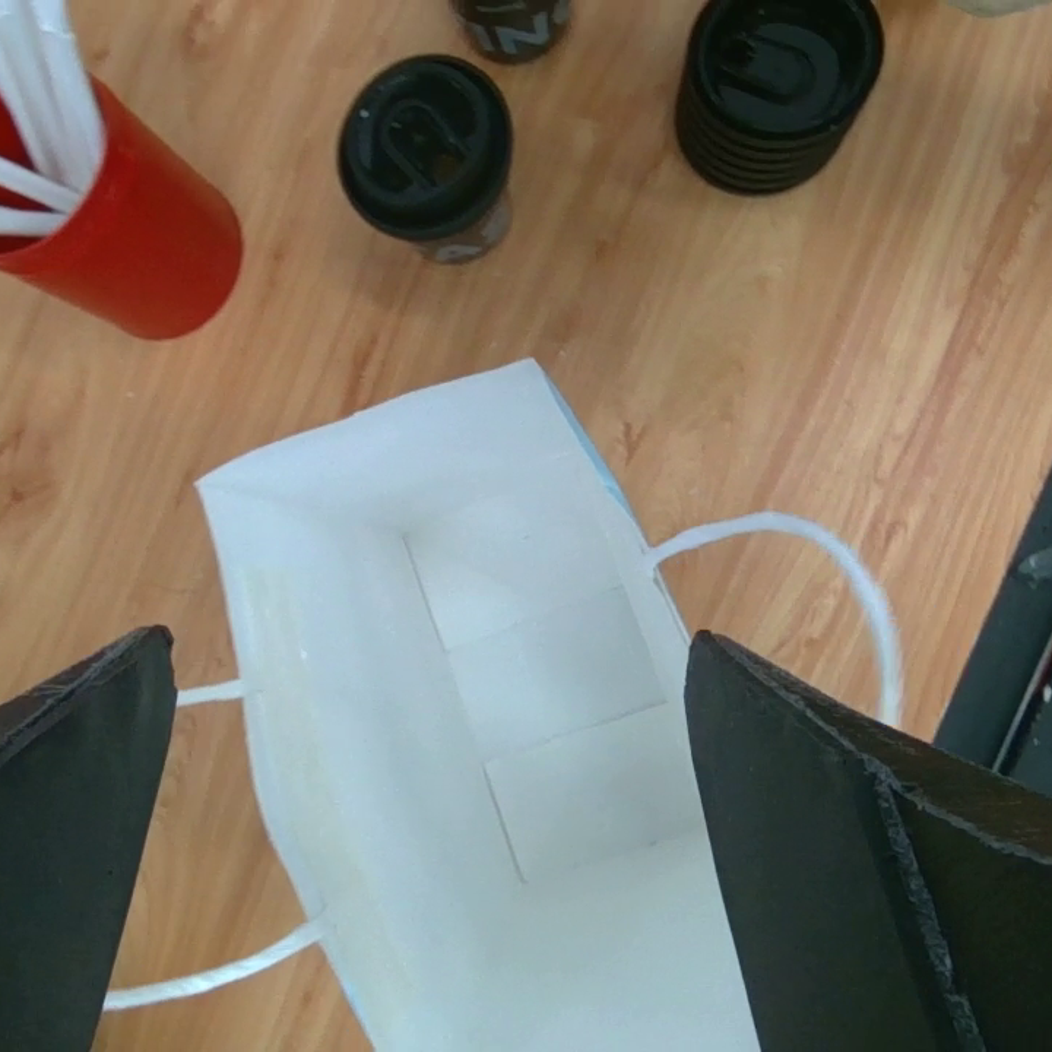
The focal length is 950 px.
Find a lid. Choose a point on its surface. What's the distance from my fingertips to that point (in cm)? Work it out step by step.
Where the fingertips would meet: at (427, 656), depth ≈ 14.9 cm
Lid: at (422, 158), depth ≈ 45.2 cm
Ahead = object depth − fingertip depth = 45.2 − 14.9 = 30.3 cm
Right of the fingertips ≈ -0.4 cm
Down from the fingertips ≈ -19.9 cm
Total distance = √(ahead² + right² + down²) = √(30.3² + (-0.4)² + (-19.9)²) = 36.3 cm
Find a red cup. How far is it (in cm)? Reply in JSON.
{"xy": [143, 257], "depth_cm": 49.4}
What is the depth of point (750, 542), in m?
0.512
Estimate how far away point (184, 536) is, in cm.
58.3
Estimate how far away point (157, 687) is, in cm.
13.7
